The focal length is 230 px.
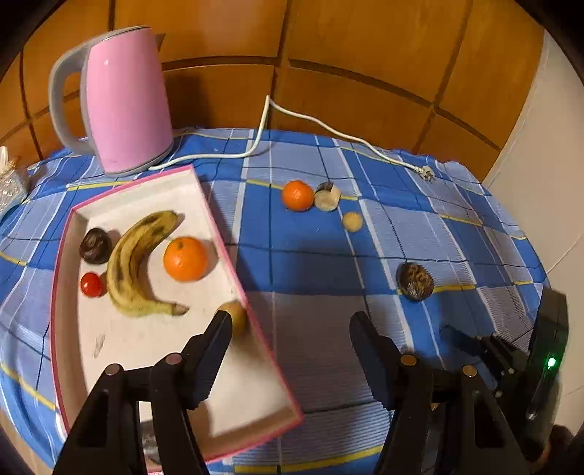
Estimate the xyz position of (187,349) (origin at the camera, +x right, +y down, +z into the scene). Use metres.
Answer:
(-0.042, 0.038, 0.078)

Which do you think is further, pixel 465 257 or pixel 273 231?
pixel 465 257

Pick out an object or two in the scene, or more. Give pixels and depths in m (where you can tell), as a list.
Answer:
- spotted banana (134, 266): 0.171 m
- small yellowish fruit (236, 316)
- pink kettle (126, 99)
- cherry tomato (91, 284)
- dark round fruit (96, 246)

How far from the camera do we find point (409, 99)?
378 mm

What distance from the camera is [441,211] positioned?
0.36m

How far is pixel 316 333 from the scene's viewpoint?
0.18m

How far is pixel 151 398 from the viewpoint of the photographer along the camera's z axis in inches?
1.95

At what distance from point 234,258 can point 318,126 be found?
383mm

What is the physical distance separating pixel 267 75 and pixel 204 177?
268 millimetres

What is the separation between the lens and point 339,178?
1.127 ft

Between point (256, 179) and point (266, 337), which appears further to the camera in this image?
point (256, 179)

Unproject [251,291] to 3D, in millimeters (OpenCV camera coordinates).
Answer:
(-34, 32, 195)

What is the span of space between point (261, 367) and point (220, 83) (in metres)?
0.48

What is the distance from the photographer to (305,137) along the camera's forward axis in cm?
41.6

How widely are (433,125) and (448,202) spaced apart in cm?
23.0

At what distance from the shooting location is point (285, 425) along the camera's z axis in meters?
0.11

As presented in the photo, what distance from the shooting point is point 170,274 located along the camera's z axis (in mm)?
171

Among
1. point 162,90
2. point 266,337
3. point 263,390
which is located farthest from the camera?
point 162,90
